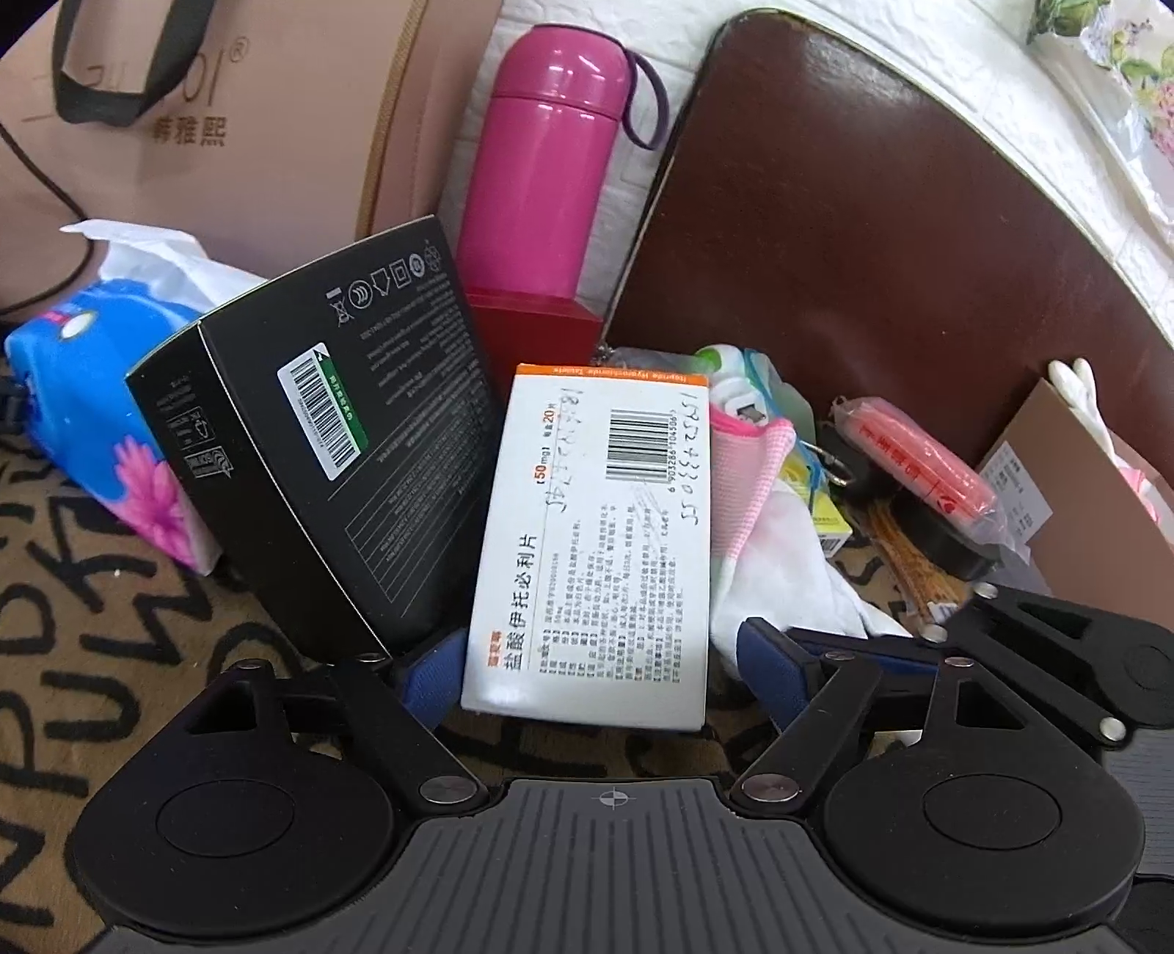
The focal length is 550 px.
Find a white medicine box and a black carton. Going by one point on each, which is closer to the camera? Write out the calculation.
White medicine box: pixel (595, 544), depth ≈ 15.7 cm
Black carton: pixel (331, 456), depth ≈ 11.2 cm
Comparison: 11.2 < 15.7
Closer to the camera: black carton
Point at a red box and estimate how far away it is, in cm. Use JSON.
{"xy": [536, 331], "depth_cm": 21.7}
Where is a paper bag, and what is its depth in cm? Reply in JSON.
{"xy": [221, 133], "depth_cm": 14.2}
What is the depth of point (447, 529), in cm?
15.0
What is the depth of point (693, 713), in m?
0.139
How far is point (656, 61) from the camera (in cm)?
21.9
